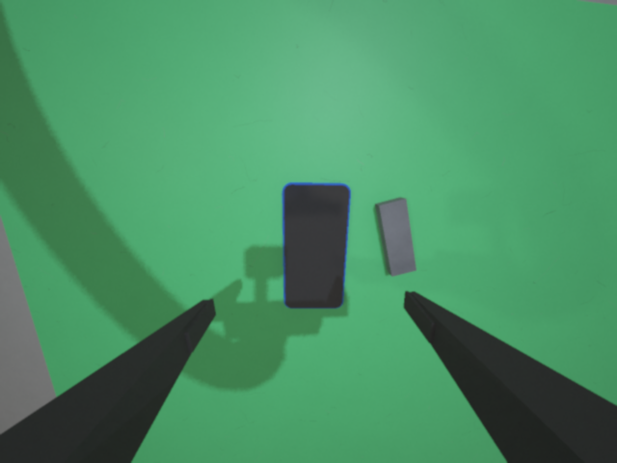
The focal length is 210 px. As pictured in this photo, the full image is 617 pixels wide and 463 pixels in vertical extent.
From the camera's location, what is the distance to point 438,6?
0.193 meters

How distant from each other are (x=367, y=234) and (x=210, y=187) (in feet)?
0.602

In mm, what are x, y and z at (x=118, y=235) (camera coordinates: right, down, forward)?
(-216, 5, 242)

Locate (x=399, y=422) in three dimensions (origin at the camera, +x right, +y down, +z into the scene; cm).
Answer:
(14.2, 29.6, 33.1)

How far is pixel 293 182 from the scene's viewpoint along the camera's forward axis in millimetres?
224

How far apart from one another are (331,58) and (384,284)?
250 millimetres

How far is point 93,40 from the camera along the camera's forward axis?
193mm

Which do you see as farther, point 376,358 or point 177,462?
point 177,462

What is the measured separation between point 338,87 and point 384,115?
5.3 centimetres

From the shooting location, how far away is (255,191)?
233 mm

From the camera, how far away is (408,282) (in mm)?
267

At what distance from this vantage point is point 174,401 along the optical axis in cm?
30.8

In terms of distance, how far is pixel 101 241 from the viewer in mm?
243

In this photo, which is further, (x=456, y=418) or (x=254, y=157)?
(x=456, y=418)

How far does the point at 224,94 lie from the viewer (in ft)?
0.680

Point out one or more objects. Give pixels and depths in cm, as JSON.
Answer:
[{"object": "phone", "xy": [314, 243], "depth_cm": 24.1}, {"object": "block", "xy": [396, 235], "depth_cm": 23.5}]

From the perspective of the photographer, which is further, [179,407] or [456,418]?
[456,418]

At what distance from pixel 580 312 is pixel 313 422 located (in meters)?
0.404
